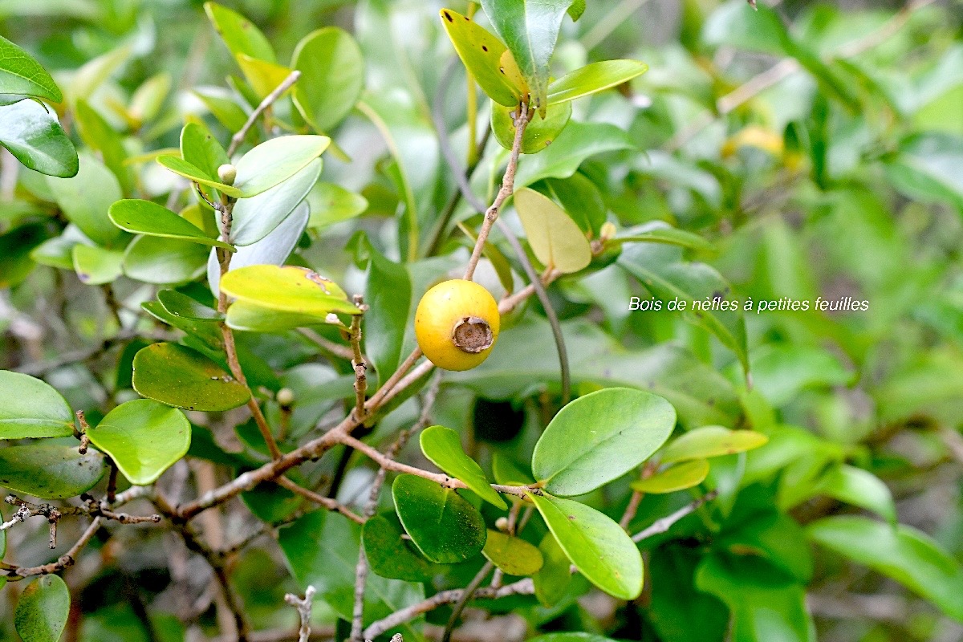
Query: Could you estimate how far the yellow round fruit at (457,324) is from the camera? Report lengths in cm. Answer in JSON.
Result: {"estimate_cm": 16.4}
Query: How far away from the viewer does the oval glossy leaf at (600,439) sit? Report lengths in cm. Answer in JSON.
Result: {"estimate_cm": 18.1}
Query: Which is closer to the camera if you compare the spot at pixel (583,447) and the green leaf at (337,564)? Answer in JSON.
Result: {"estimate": "spot at pixel (583,447)"}
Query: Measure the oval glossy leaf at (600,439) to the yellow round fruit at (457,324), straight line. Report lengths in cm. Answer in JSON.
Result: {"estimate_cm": 3.9}
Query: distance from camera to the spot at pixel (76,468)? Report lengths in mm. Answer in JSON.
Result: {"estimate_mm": 182}
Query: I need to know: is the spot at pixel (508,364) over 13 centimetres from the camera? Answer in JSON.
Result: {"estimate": true}
